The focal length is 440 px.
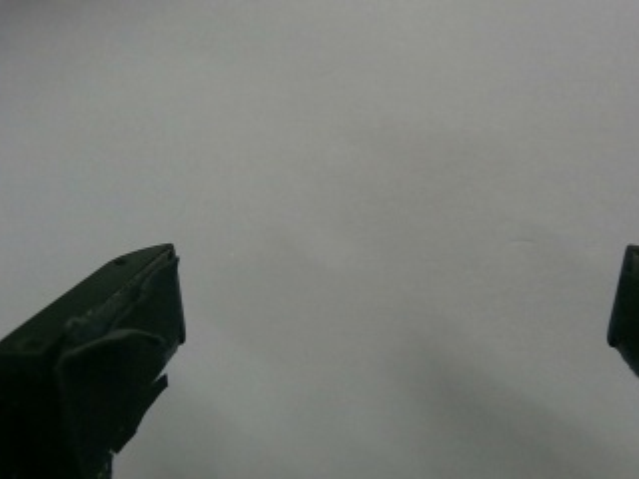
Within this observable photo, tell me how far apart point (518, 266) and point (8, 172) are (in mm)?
243

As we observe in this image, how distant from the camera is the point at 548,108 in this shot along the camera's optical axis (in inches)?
7.52

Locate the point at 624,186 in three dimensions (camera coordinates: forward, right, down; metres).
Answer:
(0.166, 0.123, -0.021)

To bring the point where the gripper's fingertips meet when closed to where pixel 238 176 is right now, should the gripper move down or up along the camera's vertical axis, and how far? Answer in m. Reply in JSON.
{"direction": "up", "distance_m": 0.035}

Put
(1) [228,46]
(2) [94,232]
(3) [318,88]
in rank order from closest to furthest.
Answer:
(2) [94,232]
(3) [318,88]
(1) [228,46]

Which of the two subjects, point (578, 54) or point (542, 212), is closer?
point (542, 212)

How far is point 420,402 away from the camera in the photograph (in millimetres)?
143

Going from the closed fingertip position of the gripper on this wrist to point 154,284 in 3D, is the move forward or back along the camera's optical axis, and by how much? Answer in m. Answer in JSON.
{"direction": "back", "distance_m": 0.029}

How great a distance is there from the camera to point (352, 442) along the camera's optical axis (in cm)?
14.1

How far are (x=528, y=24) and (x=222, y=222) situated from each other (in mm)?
186

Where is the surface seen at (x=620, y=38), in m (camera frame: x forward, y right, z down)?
(0.204, 0.150, -0.100)

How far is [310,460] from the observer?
0.141 m

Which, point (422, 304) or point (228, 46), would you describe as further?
point (228, 46)

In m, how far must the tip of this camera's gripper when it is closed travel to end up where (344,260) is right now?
0.061

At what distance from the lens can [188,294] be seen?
0.581ft

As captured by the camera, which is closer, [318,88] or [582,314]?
[582,314]

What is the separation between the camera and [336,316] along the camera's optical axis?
0.162 meters

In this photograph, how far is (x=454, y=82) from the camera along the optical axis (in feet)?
0.682

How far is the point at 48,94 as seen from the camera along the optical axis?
25.2cm

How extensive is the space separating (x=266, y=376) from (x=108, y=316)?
95mm

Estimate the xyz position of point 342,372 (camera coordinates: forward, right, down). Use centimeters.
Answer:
(15.2, 0.8, 4.7)

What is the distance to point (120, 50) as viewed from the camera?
261mm

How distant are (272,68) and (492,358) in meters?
0.180

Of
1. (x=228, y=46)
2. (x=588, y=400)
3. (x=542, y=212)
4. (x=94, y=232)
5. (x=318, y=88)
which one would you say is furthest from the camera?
(x=228, y=46)

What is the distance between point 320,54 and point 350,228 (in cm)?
11.0

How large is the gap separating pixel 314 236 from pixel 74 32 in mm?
217

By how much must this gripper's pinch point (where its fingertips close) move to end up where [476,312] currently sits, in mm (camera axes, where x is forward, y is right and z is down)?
(42, 39, 20)
